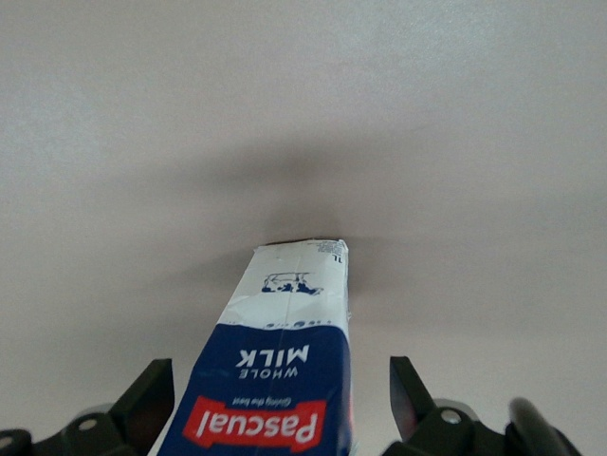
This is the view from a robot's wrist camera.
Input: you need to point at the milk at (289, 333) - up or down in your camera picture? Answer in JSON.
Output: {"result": "up"}
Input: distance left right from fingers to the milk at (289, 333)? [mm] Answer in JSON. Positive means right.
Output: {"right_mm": 4}
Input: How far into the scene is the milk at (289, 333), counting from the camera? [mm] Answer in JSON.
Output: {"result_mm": 166}
